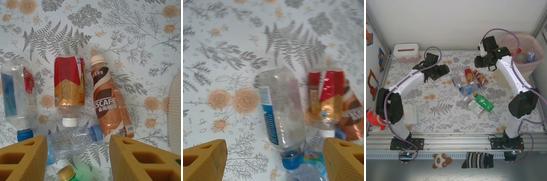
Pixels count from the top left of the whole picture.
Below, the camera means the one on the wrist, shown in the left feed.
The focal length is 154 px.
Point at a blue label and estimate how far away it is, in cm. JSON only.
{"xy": [9, 95], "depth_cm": 29.3}
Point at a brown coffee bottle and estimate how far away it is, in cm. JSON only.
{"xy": [108, 103], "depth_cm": 26.2}
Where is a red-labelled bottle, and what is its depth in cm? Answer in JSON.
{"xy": [68, 87], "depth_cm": 27.1}
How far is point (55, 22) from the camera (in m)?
0.350
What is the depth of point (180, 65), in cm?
31.2
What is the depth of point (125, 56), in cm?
32.5
